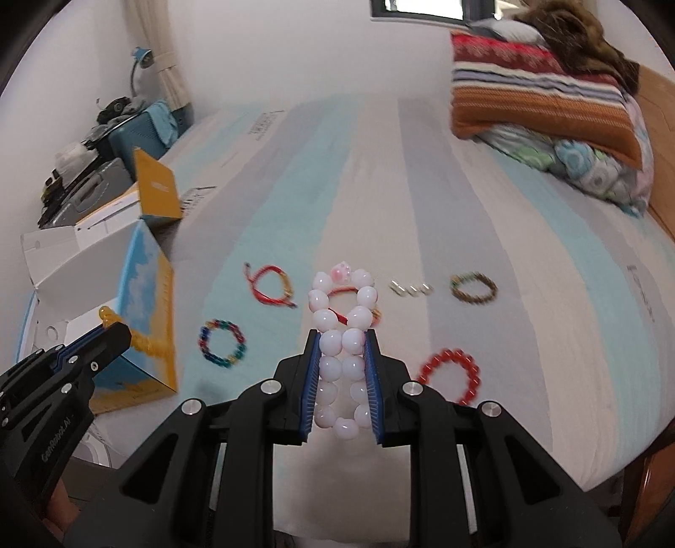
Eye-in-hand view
Q1. Estimate the camera's range to the point at (152, 166). I need it in metres.
A1. 0.353m

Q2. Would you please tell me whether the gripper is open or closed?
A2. The gripper is partly open, with a gap between its two fingers.

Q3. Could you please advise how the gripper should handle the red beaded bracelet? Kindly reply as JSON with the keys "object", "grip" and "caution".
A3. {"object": "red beaded bracelet", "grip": "pinch gently across the beads on one side of the loop", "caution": "lift slowly and avoid pulling hard, so the string does not snap"}

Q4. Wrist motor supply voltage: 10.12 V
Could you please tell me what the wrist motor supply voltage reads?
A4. The wrist motor supply voltage reads 10.12 V.

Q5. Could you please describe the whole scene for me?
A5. The view looks over a bed covered with a striped sheet in pale blue, grey and cream, with several bracelets and a few small silvery items laid out on it. Pillows and a brown fluffy item are piled at the upper right, while an open blue and yellow box and assorted belongings are on the left. A black robotic gripper is in the foreground, with a string of white beads at its fingers.

